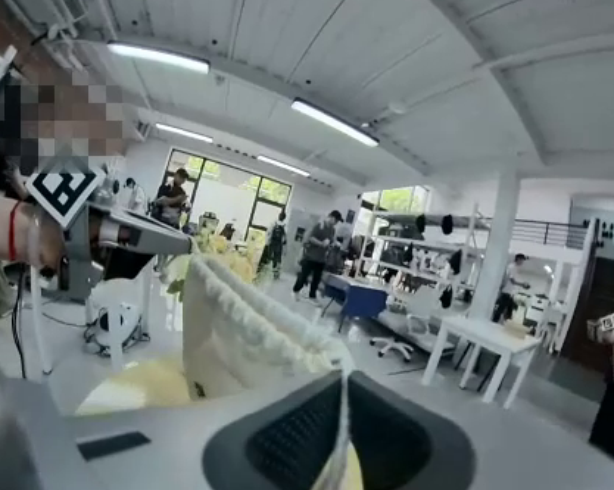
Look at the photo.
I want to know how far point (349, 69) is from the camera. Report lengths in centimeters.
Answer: 202.7cm, roughly.
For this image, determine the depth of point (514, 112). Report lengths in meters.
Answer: It's roughly 1.334m from the lens.
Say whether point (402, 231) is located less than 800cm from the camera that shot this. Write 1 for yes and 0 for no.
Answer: 1
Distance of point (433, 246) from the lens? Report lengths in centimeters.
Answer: Somewhere near 258.0cm.
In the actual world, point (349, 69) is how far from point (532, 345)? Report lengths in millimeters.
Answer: About 3066mm apart.
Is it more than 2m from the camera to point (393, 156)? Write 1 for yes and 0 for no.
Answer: 1
